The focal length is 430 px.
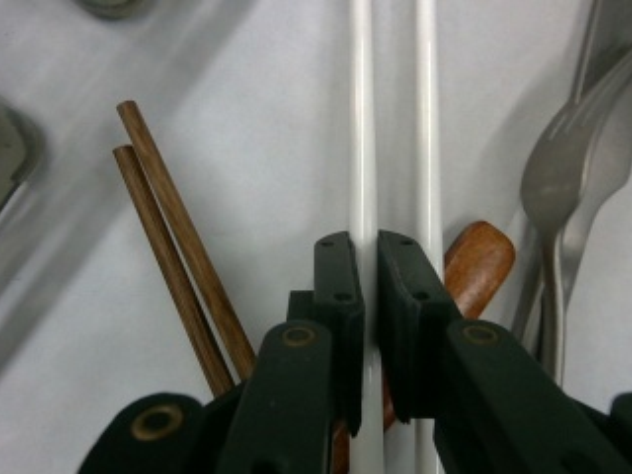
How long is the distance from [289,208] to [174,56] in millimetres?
51

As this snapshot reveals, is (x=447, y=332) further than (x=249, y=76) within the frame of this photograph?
No

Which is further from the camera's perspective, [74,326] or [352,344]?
[74,326]

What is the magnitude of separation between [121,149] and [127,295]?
3.7 cm

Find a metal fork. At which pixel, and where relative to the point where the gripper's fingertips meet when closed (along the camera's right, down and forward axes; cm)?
[561, 178], offset (4.8, -2.2, -0.9)

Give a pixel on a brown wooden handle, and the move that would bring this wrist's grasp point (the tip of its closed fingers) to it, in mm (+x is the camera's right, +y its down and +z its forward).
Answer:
(480, 261), offset (30, -1, -4)

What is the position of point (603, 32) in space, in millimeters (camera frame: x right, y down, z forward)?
(82, -58, 119)

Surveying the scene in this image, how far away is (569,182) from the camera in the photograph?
3.95 inches

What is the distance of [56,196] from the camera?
11.0 cm

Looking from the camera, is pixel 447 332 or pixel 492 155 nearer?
pixel 447 332

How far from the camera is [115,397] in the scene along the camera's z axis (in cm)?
10.9

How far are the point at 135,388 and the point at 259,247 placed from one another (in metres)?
0.047

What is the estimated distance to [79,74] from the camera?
11.2 cm

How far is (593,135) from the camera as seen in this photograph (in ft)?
0.328

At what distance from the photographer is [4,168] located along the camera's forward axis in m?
0.100

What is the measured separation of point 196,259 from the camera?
0.328 feet

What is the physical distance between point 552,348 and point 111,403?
113 millimetres

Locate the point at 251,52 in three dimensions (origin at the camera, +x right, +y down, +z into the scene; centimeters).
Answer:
(-1.7, -5.0, 11.6)

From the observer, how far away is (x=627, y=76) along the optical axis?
0.113 m
